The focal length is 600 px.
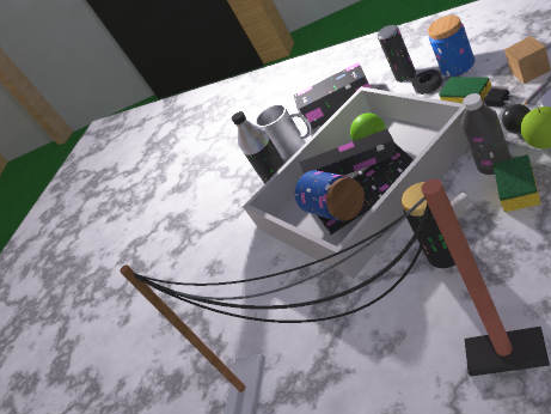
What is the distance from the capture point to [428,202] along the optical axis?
656 mm

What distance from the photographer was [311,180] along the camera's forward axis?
3.781 feet

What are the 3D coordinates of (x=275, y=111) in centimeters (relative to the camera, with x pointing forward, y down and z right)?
(144.5, -23.0, 0.1)

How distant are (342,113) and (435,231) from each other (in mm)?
494

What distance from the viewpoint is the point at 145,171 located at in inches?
69.24

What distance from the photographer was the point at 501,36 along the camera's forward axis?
1387mm

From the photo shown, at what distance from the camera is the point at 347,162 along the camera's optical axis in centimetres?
120.9

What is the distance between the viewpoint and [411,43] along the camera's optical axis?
1555 millimetres

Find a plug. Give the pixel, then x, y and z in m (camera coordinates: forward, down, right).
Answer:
(497, 97), at (1.210, -0.224, 0.455)

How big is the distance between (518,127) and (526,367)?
1.577 feet

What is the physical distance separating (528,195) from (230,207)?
0.687 metres

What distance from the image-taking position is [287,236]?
3.910 ft

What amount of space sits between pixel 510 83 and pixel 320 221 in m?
0.501

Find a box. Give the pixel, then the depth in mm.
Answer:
(330, 95), 1437 mm

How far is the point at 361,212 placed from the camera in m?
1.185

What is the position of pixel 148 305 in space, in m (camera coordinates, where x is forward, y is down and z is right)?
(1.316, 0.211, -0.272)
